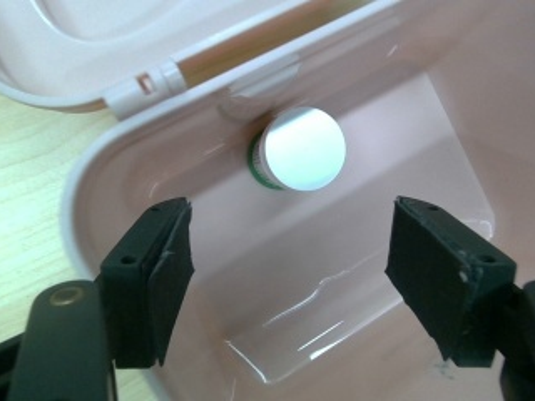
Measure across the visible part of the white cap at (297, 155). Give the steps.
Actual size ≈ 3.8 cm
Edge pixels: (297, 107), (297, 189)
Apparent size = 189 - 107 = 82 px
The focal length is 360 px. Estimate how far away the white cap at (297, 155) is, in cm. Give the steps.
Distance = focal length · actual size / apparent size = 360 · 3.8 / 82 = 16.7 cm
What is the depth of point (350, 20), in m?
0.100
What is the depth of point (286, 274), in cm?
22.6
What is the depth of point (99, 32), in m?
0.113
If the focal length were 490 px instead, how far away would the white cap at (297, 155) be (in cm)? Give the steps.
Distance = focal length · actual size / apparent size = 490 · 3.8 / 82 = 22.7 cm
